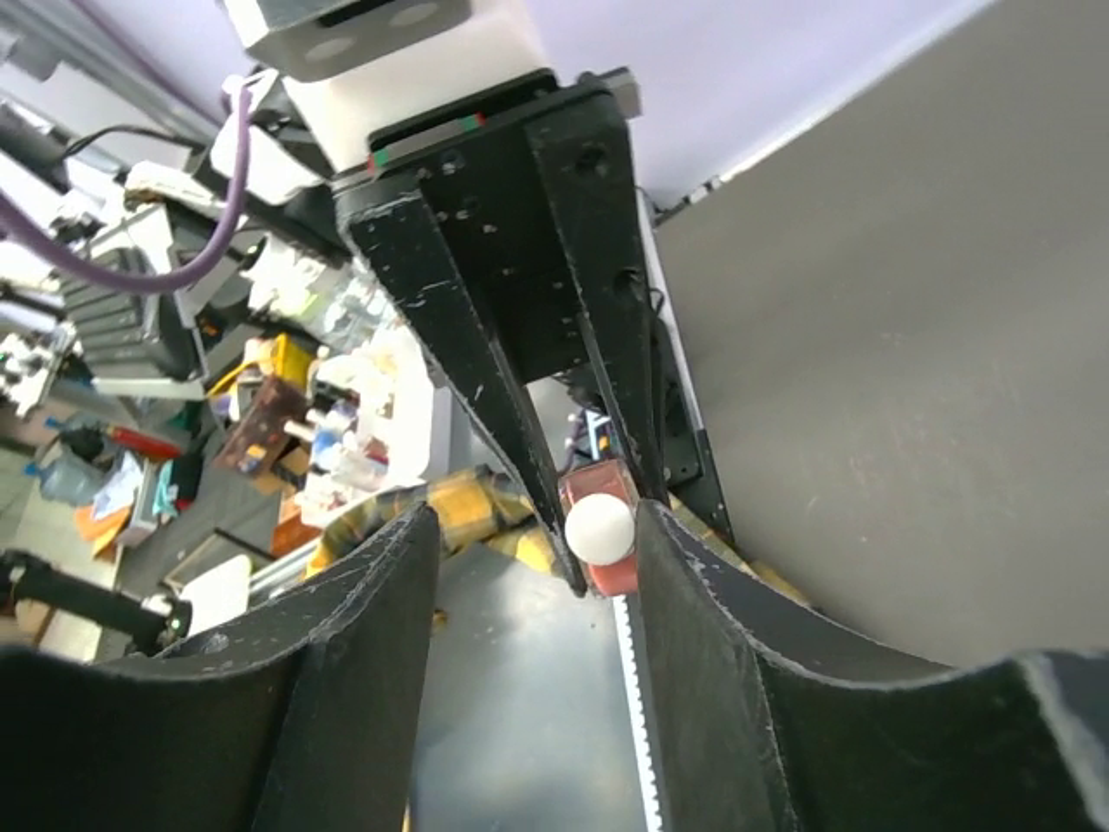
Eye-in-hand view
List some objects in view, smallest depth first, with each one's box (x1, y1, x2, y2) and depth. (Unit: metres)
1. brown cardboard box: [251, 445, 310, 496]; 2.408 m
2. clear plastic bottle: [24, 447, 107, 508]; 3.699 m

